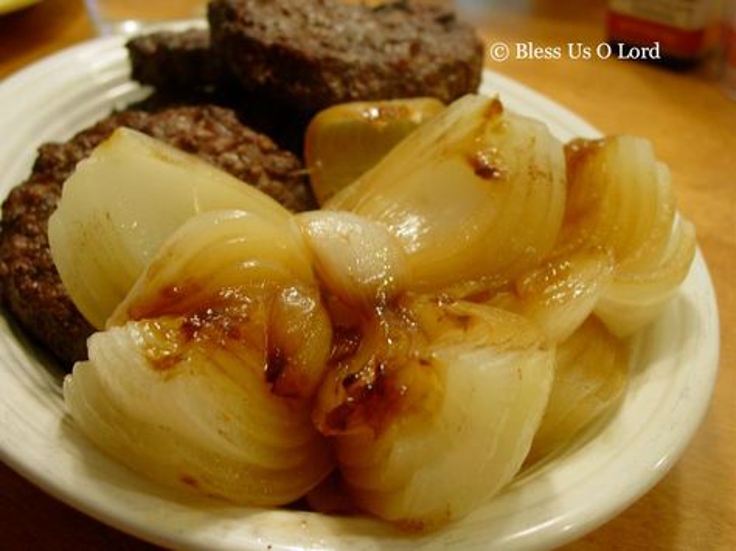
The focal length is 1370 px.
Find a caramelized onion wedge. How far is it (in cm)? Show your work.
Pixel: (194, 415)
Opposite edges: (76, 365), (325, 474)
Apparent span = √((325 − 76)² + (474 − 365)²) = 272 px
Actual span ≈ 6.5 cm
Depth = focal length × actual span / apparent span = 1370 × 6.5 / 272 = 32.7 cm
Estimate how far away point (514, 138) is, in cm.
37.7
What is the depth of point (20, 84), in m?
0.482
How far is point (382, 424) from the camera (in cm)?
32.3
